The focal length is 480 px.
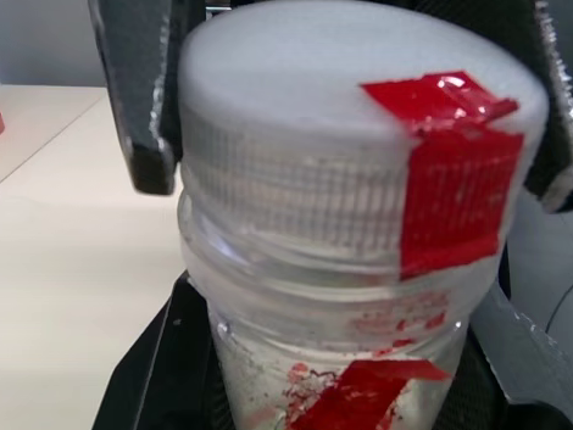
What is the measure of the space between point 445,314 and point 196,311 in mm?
33

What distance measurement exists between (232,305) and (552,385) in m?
0.040

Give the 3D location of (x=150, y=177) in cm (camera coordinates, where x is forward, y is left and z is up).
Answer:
(5.3, 1.5, 0.4)

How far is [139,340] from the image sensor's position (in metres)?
0.064

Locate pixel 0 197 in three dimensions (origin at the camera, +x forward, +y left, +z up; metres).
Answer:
(0.405, 0.247, 0.015)

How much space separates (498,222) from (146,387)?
0.046 meters

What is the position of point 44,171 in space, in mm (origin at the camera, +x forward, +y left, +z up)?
(443, 228, 41)

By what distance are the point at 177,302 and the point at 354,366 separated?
0.091 feet

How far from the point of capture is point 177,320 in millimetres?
66

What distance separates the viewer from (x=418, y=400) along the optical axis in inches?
2.32

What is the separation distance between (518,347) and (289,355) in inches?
1.22

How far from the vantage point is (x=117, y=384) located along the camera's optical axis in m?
0.060

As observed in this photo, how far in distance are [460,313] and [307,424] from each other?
22 millimetres

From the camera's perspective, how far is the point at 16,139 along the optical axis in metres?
0.500

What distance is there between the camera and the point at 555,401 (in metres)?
0.057

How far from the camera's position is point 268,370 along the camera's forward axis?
0.056 metres

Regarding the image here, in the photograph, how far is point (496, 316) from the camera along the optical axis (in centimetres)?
6.7

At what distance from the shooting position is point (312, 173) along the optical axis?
4.6 cm
